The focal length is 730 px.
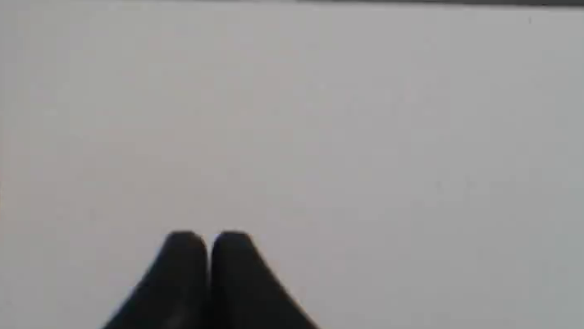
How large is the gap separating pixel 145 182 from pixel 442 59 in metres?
0.309

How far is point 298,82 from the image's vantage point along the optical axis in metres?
0.590

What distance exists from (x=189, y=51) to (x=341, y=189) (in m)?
0.217

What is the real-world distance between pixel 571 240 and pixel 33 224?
0.317 meters

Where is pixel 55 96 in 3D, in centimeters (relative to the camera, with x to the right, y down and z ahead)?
(-17.7, -5.1, 53.5)

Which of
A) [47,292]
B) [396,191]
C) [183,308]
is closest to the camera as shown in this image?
[183,308]

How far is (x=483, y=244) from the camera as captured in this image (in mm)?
447

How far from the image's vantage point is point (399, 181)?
0.488 metres

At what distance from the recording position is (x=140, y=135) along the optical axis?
50.2 centimetres

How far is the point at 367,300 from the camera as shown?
396mm

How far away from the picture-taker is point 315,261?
0.416 m

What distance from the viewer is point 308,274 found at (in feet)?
1.333

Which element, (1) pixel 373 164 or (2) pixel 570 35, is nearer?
(1) pixel 373 164

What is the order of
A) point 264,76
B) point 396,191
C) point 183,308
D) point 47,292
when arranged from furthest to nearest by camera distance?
point 264,76
point 396,191
point 47,292
point 183,308

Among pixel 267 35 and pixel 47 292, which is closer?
pixel 47 292

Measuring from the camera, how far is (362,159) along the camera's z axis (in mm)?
505

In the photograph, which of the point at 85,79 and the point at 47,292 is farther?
the point at 85,79

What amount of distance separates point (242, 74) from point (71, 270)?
0.254 metres

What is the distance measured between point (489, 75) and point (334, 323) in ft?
1.071

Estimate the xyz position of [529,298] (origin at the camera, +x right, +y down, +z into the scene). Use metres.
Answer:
(0.125, 0.071, 0.417)

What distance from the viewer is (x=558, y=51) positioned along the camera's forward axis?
0.683 metres

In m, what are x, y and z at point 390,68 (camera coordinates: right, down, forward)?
(0.082, -0.080, 0.625)

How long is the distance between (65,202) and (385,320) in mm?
198
